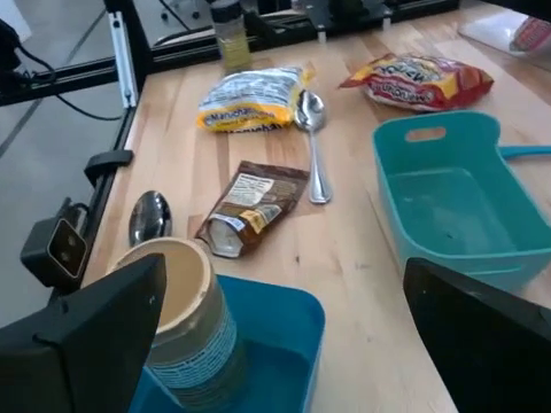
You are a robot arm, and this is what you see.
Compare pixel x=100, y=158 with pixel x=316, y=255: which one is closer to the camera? pixel x=316, y=255
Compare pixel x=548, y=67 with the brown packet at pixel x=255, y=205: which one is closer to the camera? the brown packet at pixel x=255, y=205
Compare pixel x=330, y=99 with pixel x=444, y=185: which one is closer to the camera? pixel x=444, y=185
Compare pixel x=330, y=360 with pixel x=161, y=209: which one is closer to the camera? pixel x=330, y=360
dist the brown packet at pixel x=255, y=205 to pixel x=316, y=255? about 72 millimeters
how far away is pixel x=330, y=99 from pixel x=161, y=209 about 273 millimeters
